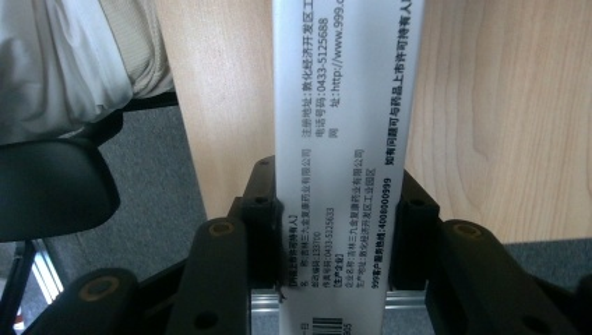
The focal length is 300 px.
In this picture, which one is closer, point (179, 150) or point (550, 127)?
point (550, 127)

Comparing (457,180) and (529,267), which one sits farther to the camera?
(529,267)

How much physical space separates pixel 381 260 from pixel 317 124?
4.0 cm

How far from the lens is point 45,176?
25.9 cm

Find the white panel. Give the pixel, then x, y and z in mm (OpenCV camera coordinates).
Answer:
(341, 161), at (11, -1, 72)

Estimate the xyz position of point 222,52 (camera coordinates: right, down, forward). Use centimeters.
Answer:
(-5.6, -8.9, 23.4)

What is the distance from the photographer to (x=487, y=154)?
0.260 metres

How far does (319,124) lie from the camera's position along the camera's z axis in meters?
0.070

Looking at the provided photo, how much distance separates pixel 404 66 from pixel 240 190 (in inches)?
8.99

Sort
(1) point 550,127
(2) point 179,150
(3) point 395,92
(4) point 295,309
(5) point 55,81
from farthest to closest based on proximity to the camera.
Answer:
(2) point 179,150, (5) point 55,81, (1) point 550,127, (4) point 295,309, (3) point 395,92

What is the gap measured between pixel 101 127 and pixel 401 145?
1.589ft

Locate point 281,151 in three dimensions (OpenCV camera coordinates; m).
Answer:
(-0.003, -0.004, 0.072)

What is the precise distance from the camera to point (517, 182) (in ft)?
0.884

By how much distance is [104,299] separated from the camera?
0.053 m

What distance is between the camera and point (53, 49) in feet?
0.860

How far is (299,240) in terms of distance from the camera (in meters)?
0.080

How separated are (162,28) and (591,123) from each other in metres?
0.351

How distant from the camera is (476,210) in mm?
281
